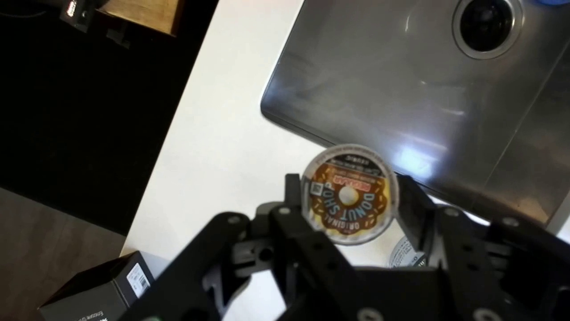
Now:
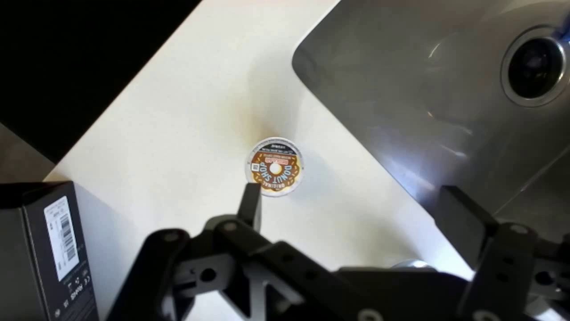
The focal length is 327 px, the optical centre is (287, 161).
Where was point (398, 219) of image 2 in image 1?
hidden
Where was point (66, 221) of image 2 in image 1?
[143, 280]
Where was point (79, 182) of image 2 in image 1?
[144, 249]
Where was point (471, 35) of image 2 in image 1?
[418, 16]
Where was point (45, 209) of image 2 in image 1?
[127, 276]
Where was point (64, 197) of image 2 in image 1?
[136, 264]
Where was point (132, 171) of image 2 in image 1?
[177, 229]
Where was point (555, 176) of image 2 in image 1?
[547, 107]
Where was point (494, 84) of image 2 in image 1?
[455, 49]
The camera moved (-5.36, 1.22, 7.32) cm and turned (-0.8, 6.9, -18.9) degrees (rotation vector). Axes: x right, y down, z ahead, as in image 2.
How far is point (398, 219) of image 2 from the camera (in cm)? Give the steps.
Same point in image 1: hidden, so can't triangulate
Depth by eye ≈ 33.2 cm
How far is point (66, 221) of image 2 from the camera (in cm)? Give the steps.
Same point in image 1: (143, 280)
Lens distortion: small
Corrected for the turn = (143, 280) rotated by (0.8, -6.9, 18.9) degrees = (61, 220)
Parallax in x = 61 - 66 = -5 px, too small to triangulate
Depth by eye ≈ 28.2 cm
